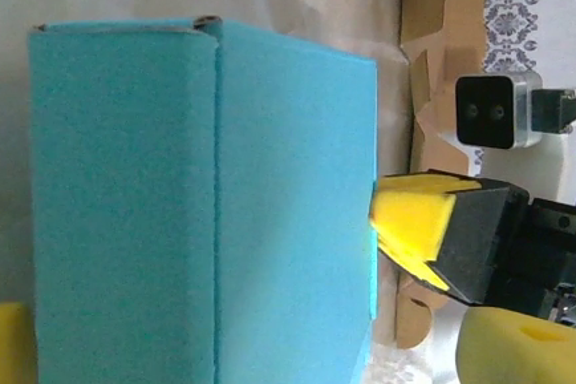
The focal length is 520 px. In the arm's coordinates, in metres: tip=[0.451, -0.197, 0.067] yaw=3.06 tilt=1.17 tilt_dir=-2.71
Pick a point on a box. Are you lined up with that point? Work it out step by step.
Box: at (198, 243)
Where the gripper would land, going straight down: (246, 331)
Gap right in the picture ≈ -0.020 m
Gap up in the picture ≈ 0.019 m
Picture right, in the arm's axes = (cos(yaw), sin(yaw)) = (cos(3.06), sin(3.06)) = (-0.997, 0.082)
Picture up, in the arm's axes = (-sin(yaw), cos(yaw)) = (-0.082, -0.997)
Move = gap right · picture right + gap up · picture up = -0.020 · (-0.997, 0.082) + 0.019 · (-0.082, -0.997) = (0.018, -0.021) m
Goal = tip + move = (0.451, -0.197) + (0.018, -0.021) = (0.469, -0.218) m
Distance to move = √(0.018² + (-0.021)²) = 0.028 m
Lined up (within 0.02 m)? 0.028 ≥ 0.02, so no
